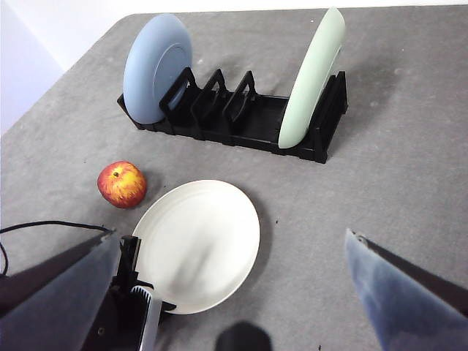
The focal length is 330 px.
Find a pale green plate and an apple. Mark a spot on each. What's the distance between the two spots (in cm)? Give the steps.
Pale green plate: pixel (315, 77), depth ~ 38.1 cm
Apple: pixel (123, 183), depth ~ 52.2 cm
Gap across the image ~ 30.0 cm
Depth gap = 52.2 - 38.1 = 14.1 cm
Total distance = sqrt(gap across the image**2 + depth gap**2) = sqrt(30.0**2 + 14.1**2) = 33.1 cm
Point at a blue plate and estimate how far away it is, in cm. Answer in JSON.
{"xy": [155, 68], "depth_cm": 52.9}
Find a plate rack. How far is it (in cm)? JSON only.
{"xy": [241, 121], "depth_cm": 59.5}
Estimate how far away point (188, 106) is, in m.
0.66
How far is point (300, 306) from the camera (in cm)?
39.4
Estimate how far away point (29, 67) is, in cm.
142.4
